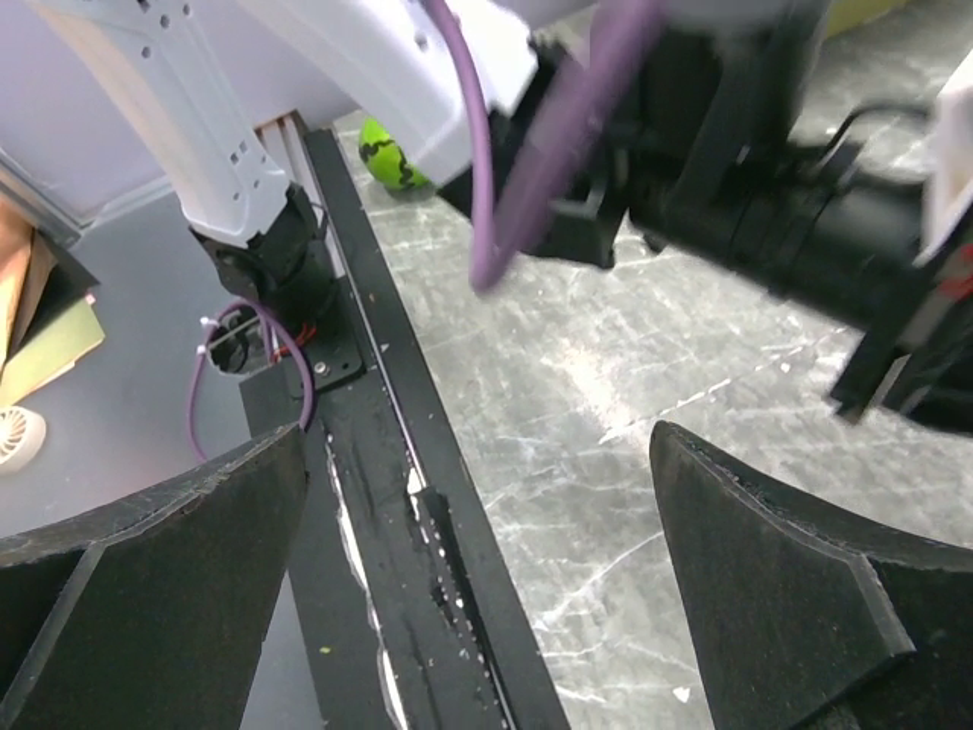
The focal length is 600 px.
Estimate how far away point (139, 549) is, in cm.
8.1
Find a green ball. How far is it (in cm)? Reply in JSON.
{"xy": [380, 152], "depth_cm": 57.2}
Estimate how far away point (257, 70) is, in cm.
67.5
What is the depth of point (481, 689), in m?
0.39
